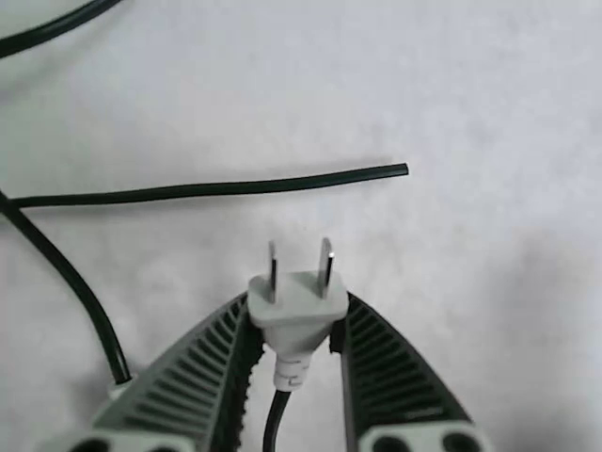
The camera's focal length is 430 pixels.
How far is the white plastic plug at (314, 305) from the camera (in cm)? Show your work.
True size ≈ 2.7 cm
Edges: (256, 325), (347, 294)
Size in pixels = √((347 - 256)² + (325 - 294)²) = 96 px
Depth = focal length × true size / size in pixels = 430 × 2.7 / 96 = 12.1 cm
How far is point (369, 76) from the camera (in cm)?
17.2
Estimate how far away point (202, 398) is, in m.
0.089
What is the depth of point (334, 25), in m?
0.167
